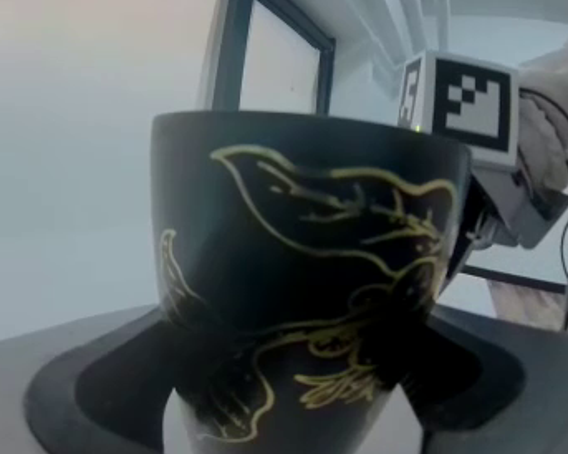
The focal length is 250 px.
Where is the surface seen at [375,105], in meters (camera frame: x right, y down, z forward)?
(0.744, -0.962, 1.777)

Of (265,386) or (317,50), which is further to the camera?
(317,50)

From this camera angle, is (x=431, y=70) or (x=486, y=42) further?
(x=486, y=42)

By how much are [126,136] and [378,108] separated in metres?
1.943

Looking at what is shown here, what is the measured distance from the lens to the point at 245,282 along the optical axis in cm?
7.9

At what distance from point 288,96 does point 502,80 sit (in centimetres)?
138.7

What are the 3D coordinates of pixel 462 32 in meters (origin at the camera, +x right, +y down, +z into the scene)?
(1.731, -1.767, 1.600)

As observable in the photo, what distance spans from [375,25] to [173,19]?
5.079ft

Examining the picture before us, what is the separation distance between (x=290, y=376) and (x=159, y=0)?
3.437 ft

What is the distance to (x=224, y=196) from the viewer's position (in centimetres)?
7.3

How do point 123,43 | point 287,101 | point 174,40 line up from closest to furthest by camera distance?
point 123,43 < point 174,40 < point 287,101

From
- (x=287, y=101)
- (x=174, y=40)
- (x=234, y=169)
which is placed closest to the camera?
(x=234, y=169)

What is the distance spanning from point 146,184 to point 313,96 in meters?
1.247

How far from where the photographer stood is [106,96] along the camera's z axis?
0.592 meters

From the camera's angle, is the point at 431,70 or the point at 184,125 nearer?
the point at 184,125

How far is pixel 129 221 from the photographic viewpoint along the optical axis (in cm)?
78.8

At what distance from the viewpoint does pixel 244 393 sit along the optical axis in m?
0.095

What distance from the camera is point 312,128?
6.3 centimetres

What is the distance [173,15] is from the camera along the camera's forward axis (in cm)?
64.7

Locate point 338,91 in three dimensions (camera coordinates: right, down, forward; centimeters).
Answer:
(39.1, -94.0, 155.9)

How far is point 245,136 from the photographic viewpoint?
0.217 feet

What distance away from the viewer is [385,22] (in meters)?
1.407
